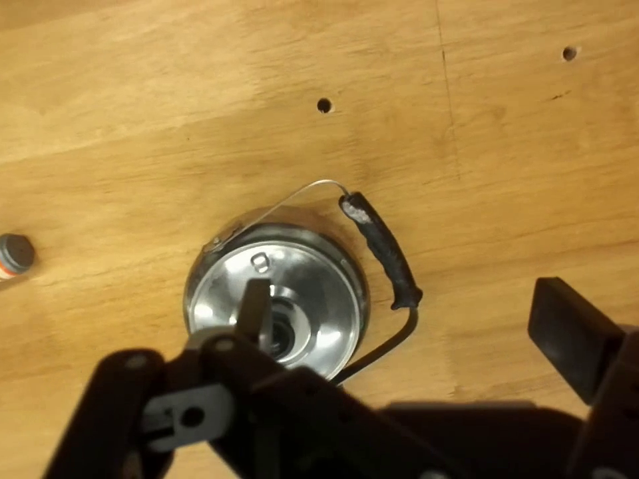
Prompt: Tell me the distance between the lid at 316,287 and point 412,44. Answer in centimeters. Leave out the unit.
Response: 16.9

Prompt: closest to cam between point 412,44 and the lid at 316,287?
Response: lid at 316,287

Prompt: Say the depth of point 335,164. Answer in centimeters. Leave out the unit.
Response: 33.0

Prompt: how far away is point 66,38 from the camera in this shot
Answer in centimeters. Leave out the unit.
Response: 30.8

Prompt: Compare point 80,231 with point 277,243: which one is closer to the camera?
Response: point 277,243

Prompt: Please compute the straight-line distance between point 277,243 and point 0,388. Answer in centimeters. Leave out the unit.
Response: 26.5

